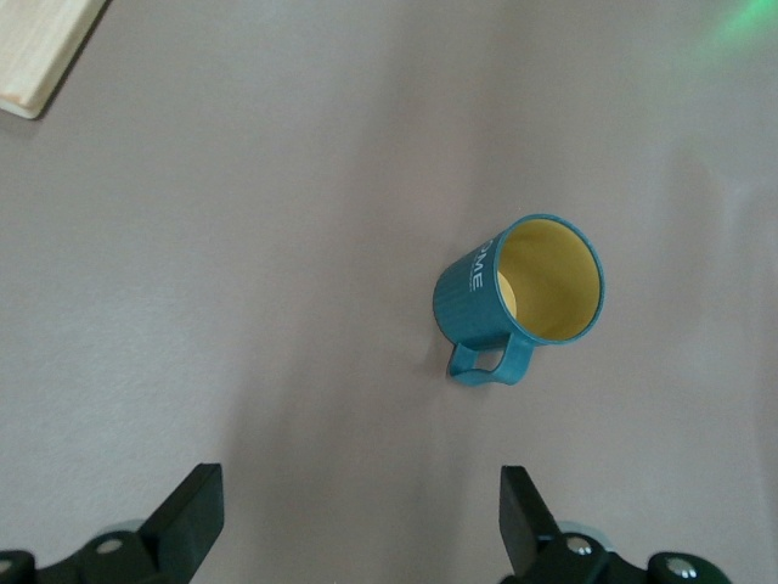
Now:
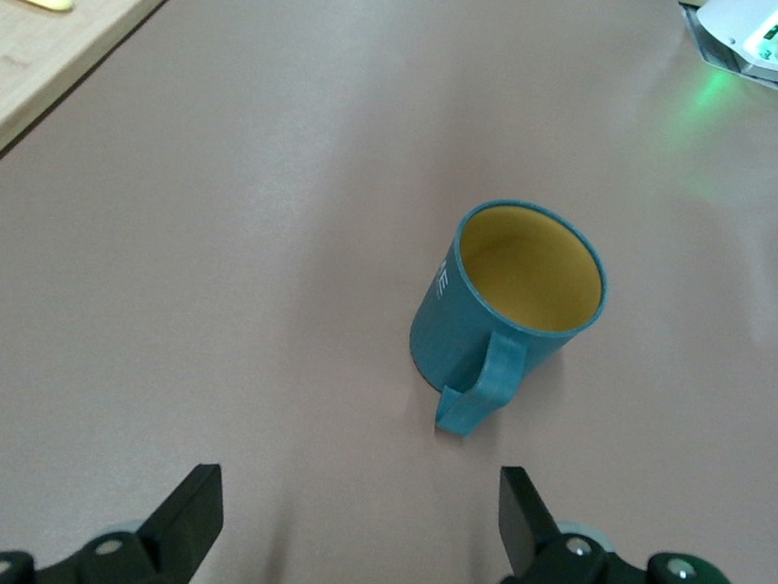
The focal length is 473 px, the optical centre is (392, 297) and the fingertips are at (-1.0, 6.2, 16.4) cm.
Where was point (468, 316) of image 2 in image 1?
[494, 317]
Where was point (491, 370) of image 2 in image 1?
[506, 362]
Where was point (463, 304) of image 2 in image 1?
[492, 306]
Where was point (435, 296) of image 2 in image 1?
[468, 287]
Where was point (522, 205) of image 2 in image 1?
[553, 218]
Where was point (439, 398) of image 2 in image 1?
[453, 349]
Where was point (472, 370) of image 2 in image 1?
[487, 346]
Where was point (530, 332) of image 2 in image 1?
[540, 341]
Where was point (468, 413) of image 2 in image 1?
[483, 378]
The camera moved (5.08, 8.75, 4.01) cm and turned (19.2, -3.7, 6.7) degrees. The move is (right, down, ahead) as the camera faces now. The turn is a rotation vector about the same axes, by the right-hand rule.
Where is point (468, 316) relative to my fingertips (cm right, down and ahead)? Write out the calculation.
In image 1: (494, 317)
Lens distortion: small
Without the rotation = (494, 317) rotated by (-19.2, 3.7, -6.7) degrees = (547, 470)
Parallax in y = 470 - 316 = 154 px
Pixels from centre = 470 - 297 = 173 px
Depth = (focal length * move down - pixels from centre * move ahead) / parallax = (473 * 8.75 - 173 * 4.01) / 154 = (4138.75 - 693.73) / 154 = 3445.02 / 154 = 22.4 cm
Right of the camera = (x - centre x) * depth / focal length = (468 - 392) * 22.4 / 473 = 3.6 cm
Down from the camera = (y - centre y) * depth / focal length = (316 - 297) * 22.4 / 473 = 0.9 cm
Offset = (right, down, depth) - fingertips = (3.6, 0.9, 22.4) - (-1.0, 6.2, 16.4) = (4.6, -5.3, 6.0) cm
If I closed now, would that point be between the fingertips? no
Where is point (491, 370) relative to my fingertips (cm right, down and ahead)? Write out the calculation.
In image 1: (506, 362)
Lens distortion: small
Without the rotation = (506, 362) rotated by (-19.2, 3.7, -6.7) degrees = (571, 523)
Parallax in y = 523 - 370 = 153 px
Pixels from centre = 523 - 297 = 226 px
Depth = (focal length * move down - pixels from centre * move ahead) / parallax = (473 * 8.75 - 226 * 4.01) / 153 = (4138.75 - 906.26) / 153 = 3232.49 / 153 = 21.1 cm
Right of the camera = (x - centre x) * depth / focal length = (491 - 392) * 21.1 / 473 = 4.4 cm
Down from the camera = (y - centre y) * depth / focal length = (370 - 297) * 21.1 / 473 = 3.3 cm
Offset = (right, down, depth) - fingertips = (4.4, 3.3, 21.1) - (-1.0, 6.2, 16.4) = (5.4, -2.9, 4.7) cm
If I closed now, would that point be between the fingertips? no
